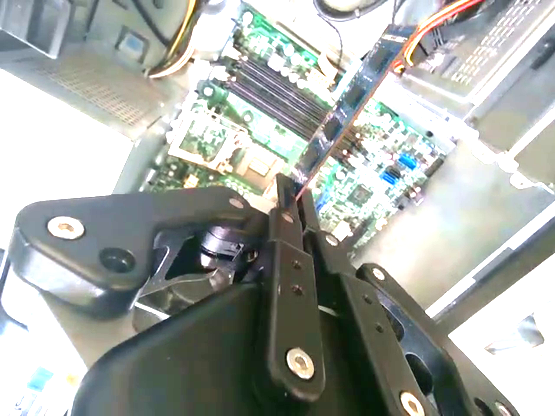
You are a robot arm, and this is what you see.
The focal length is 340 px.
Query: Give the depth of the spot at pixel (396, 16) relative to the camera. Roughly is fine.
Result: Approximately 12 inches.
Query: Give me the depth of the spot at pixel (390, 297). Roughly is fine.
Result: Approximately 4 inches.
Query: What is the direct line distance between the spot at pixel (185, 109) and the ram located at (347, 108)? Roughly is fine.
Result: Approximately 8 inches.
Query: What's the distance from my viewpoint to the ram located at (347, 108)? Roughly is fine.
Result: Approximately 6 inches.
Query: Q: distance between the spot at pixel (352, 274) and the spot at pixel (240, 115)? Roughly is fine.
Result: Approximately 10 inches.
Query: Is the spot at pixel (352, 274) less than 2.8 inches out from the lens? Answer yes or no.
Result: No.
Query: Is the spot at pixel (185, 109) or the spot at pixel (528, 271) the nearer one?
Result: The spot at pixel (528, 271).
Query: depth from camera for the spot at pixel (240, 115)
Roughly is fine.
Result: Approximately 13 inches.
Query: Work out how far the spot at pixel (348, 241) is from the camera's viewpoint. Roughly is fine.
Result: Approximately 16 inches.
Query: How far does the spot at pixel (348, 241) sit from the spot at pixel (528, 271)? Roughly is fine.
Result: Approximately 8 inches.
